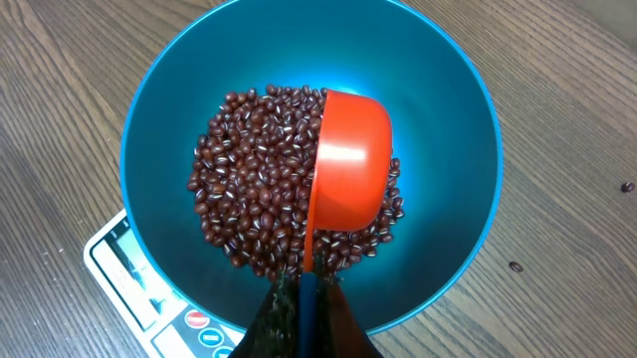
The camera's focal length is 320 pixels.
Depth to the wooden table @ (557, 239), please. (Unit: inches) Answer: About 9.2 inches.
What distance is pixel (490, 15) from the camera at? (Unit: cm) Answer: The camera is 28.4 centimetres from pixel (490, 15).
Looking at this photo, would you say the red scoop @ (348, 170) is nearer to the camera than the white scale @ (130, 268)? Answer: Yes.
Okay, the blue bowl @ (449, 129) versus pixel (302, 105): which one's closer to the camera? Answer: The closer one is the blue bowl @ (449, 129).
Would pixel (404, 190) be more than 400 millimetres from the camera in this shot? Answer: No.
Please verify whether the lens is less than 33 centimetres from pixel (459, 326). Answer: Yes.
